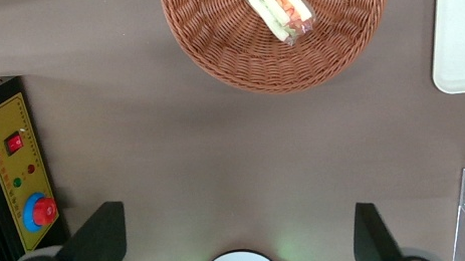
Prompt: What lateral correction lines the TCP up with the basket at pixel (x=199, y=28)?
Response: Left: 0.087 meters.

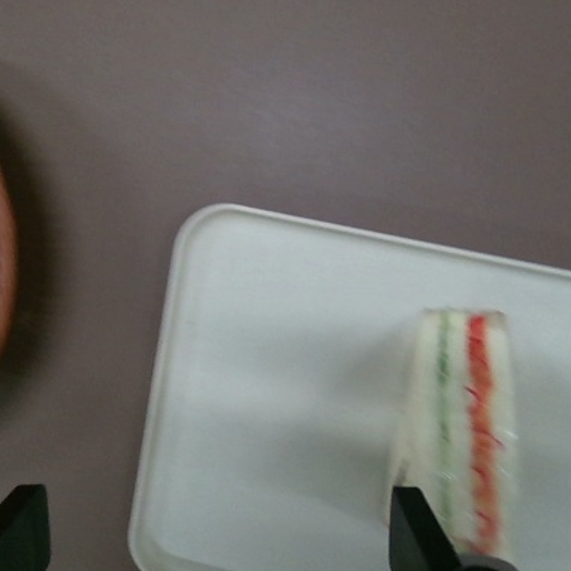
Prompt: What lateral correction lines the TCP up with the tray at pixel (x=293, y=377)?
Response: Right: 0.030 meters.

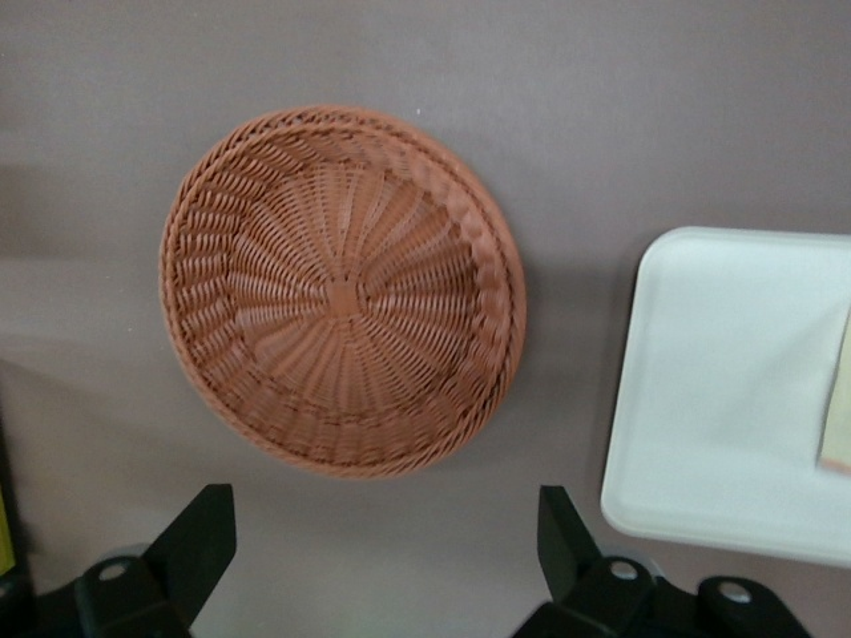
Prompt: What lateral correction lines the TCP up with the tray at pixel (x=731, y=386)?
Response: Right: 0.256 meters.

